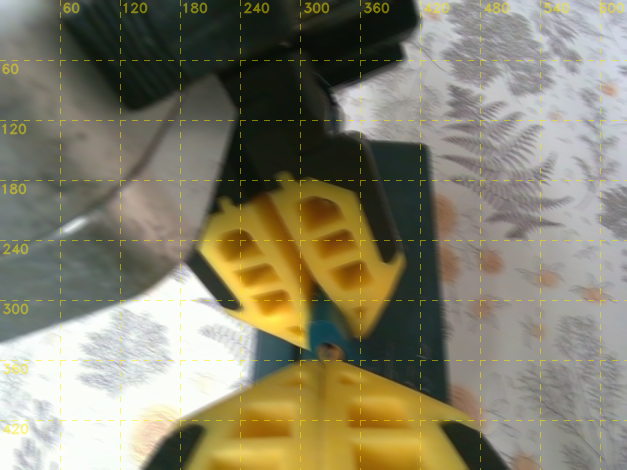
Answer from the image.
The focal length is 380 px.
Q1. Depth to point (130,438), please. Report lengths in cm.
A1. 24.6 cm

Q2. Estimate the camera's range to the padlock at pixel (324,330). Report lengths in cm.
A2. 11.3 cm

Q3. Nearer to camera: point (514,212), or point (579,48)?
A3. point (514,212)

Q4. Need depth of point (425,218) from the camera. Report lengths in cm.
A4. 16.5 cm

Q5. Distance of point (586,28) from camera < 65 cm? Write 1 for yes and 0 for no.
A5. 1

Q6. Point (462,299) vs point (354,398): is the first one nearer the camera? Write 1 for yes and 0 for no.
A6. 0

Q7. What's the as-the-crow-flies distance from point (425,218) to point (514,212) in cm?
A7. 18.5 cm

